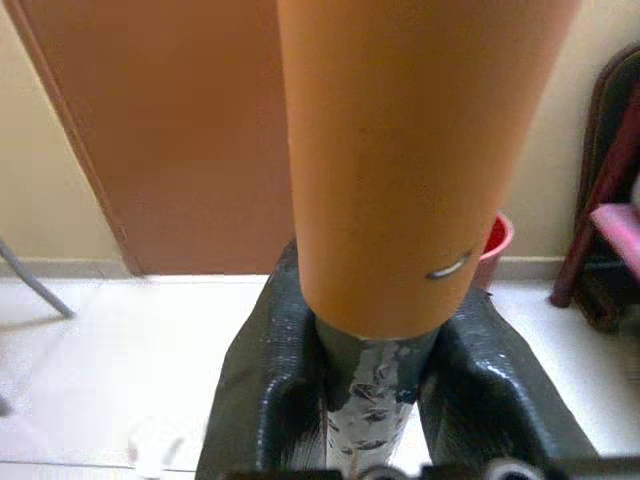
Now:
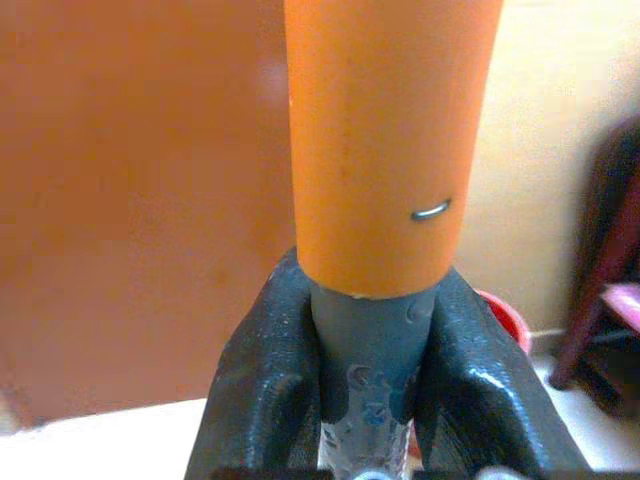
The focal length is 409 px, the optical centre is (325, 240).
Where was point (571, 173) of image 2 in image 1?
[586, 104]
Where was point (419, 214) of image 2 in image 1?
moved
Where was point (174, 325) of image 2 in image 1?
[238, 208]
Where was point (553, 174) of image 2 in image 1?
[567, 104]
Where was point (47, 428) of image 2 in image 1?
[149, 279]
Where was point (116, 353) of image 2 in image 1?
[197, 226]
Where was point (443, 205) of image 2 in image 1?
moved
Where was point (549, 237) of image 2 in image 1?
[563, 166]
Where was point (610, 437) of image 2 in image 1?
[590, 345]
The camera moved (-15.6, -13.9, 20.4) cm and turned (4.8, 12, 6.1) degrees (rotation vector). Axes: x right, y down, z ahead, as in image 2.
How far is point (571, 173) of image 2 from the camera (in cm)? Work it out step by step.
Same point in image 1: (586, 104)
Lens distortion: small
Without the rotation = (586, 104) rotated by (-4.8, -12, -6.1) degrees = (462, 133)
Shift in x = 462 - 571 = -109 px
Pixels from centre = 462 - 325 = 137 px
Depth = (focal length * move right - pixels from centre * move ahead) / shift = (409 * (-15.6) - 137 * 20.4) / (-109) = (-6380.4 - 2794.8) / (-109) = -9175.2 / (-109) = 84.2 cm
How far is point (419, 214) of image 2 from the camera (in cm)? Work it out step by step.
Same point in image 1: it moved, so can't triangulate
Estimated depth: about 5.7 cm
